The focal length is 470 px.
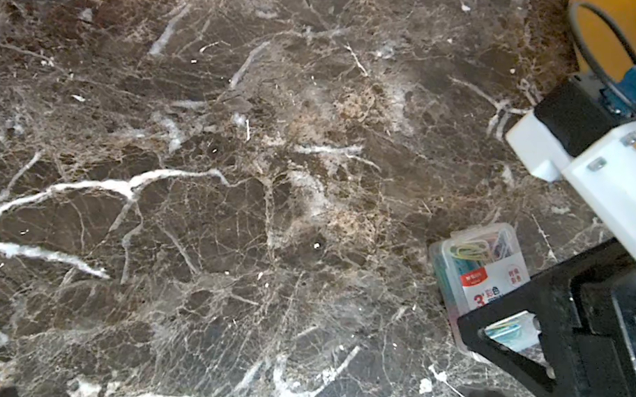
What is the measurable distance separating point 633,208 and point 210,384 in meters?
0.22

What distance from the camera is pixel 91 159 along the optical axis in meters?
0.25

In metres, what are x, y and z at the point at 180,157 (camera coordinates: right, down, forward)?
(-0.084, -0.024, 0.272)

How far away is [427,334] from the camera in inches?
12.65

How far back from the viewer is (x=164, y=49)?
27.5cm

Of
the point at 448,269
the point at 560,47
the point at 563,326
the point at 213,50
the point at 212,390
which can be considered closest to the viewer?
the point at 563,326

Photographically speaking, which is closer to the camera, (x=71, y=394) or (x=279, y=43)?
(x=71, y=394)

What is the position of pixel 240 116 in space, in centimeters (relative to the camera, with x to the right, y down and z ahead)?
(-5.0, -4.9, 29.0)

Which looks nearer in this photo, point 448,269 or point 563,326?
point 563,326

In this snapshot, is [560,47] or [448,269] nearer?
[448,269]

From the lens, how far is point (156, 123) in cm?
26.9

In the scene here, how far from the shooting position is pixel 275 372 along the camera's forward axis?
28.1 cm

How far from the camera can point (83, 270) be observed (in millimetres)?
245

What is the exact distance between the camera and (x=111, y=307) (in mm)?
249

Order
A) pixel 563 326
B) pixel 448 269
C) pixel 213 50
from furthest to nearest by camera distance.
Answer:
pixel 448 269 > pixel 213 50 > pixel 563 326

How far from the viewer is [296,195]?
0.977ft

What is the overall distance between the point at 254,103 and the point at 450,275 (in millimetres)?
156

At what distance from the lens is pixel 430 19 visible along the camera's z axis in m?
0.35

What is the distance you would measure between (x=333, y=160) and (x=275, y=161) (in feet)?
0.13

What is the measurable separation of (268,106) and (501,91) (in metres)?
0.18

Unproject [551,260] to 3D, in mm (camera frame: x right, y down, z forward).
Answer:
(159, 38, 366)

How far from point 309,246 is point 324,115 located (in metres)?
0.08

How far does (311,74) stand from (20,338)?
0.23 m
